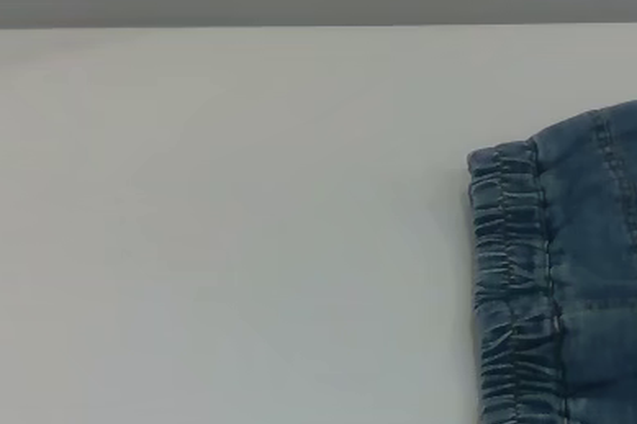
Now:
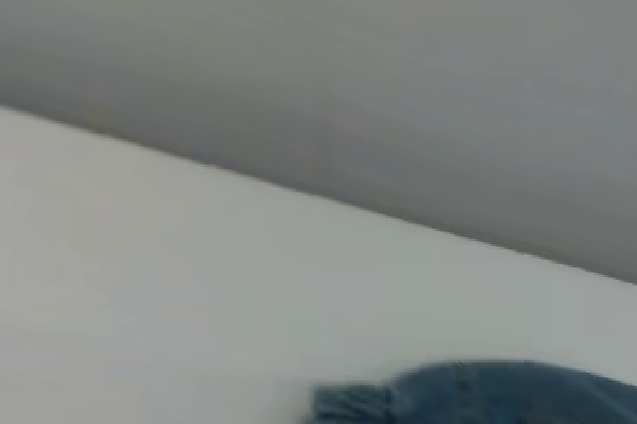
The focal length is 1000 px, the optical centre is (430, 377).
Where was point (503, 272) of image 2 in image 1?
[621, 42]
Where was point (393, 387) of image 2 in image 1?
[537, 139]
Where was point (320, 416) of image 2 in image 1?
[476, 174]
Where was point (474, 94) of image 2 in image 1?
out of view
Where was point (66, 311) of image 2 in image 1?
[254, 155]
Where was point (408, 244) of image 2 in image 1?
[527, 41]
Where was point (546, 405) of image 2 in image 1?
out of view
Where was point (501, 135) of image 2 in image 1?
out of view
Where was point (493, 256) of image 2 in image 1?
[608, 31]
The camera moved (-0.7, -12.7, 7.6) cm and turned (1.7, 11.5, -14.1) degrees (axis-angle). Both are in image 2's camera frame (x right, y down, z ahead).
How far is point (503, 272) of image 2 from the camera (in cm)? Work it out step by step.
In image 1: (621, 42)
Lens distortion: small
With the camera's turn undone = (621, 42) rotated by (-1.7, -11.5, 14.1) degrees = (489, 113)
Shift in y = 113 - 272 = -159 px
Pixels from centre = 113 - 377 = -264 px
Depth = (focal length * move down - pixels from centre * move ahead) / shift = (1000 * (-12.7) - (-264) * 7.6) / (-159) = (-12700 - (-2006.4)) / (-159) = -10693.6 / (-159) = 67.3 cm
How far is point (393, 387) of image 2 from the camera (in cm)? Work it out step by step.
In image 1: (537, 139)
Lens distortion: small
With the camera's turn undone = (537, 139) rotated by (-1.7, -11.5, 14.1) degrees = (388, 180)
Shift in y = 180 - 387 = -207 px
Pixels from centre = 180 - 377 = -197 px
Depth = (focal length * move down - pixels from centre * move ahead) / shift = (1000 * (-12.7) - (-197) * 7.6) / (-207) = (-12700 - (-1497.2)) / (-207) = -11202.8 / (-207) = 54.1 cm
